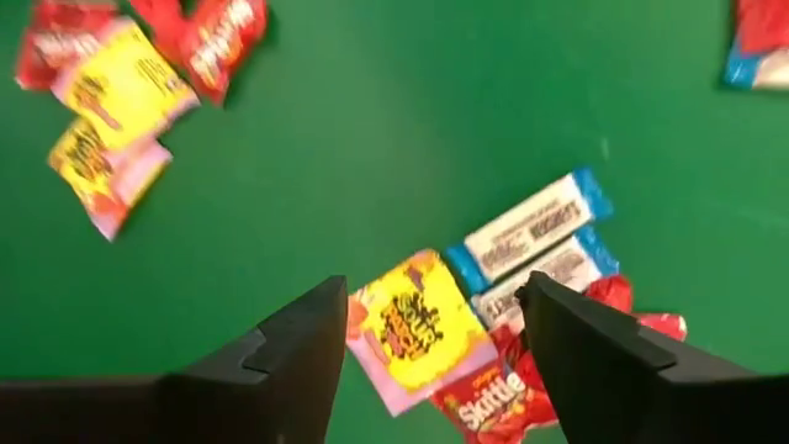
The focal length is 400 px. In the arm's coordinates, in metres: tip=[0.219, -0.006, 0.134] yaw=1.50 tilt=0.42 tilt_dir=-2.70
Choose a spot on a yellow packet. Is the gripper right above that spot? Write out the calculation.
Yellow packet: pixel (413, 323)
Going straight down, the gripper lands at: (468, 254)
Gap right in the picture ~ -0.033 m
Gap up in the picture ~ -0.042 m
Picture right, in the arm's axes = (cos(yaw), sin(yaw)) = (cos(1.50), sin(1.50)) = (0.071, 0.997)
Picture up, in the arm's axes = (-sin(yaw), cos(yaw)) = (-0.997, 0.071)
Move = gap right * picture right + gap up * picture up = -0.033 * (0.071, 0.997) + (-0.042) * (-0.997, 0.071) = (0.040, -0.036) m
New position = tip + move = (0.219, -0.006) + (0.040, -0.036) = (0.259, -0.042) m
Length of the move = sqrt(0.040**2 + (-0.036)**2) = 0.054 m
Lined up (within 0.02 m)? 0.054 >= 0.02, so no
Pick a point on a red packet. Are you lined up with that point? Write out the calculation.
Red packet: pixel (494, 401)
Going straight down, the gripper lands at: (468, 254)
Gap right in the picture ~ 0.016 m
Gap up in the picture ~ -0.086 m
Picture right, in the arm's axes = (cos(yaw), sin(yaw)) = (cos(1.50), sin(1.50)) = (0.071, 0.997)
Picture up, in the arm's axes = (-sin(yaw), cos(yaw)) = (-0.997, 0.071)
Move = gap right * picture right + gap up * picture up = 0.016 * (0.071, 0.997) + (-0.086) * (-0.997, 0.071) = (0.087, 0.010) m
New position = tip + move = (0.219, -0.006) + (0.087, 0.010) = (0.306, 0.004) m
Length of the move = sqrt(0.087**2 + 0.010**2) = 0.088 m
Lined up (within 0.02 m)? 0.088 >= 0.02, so no
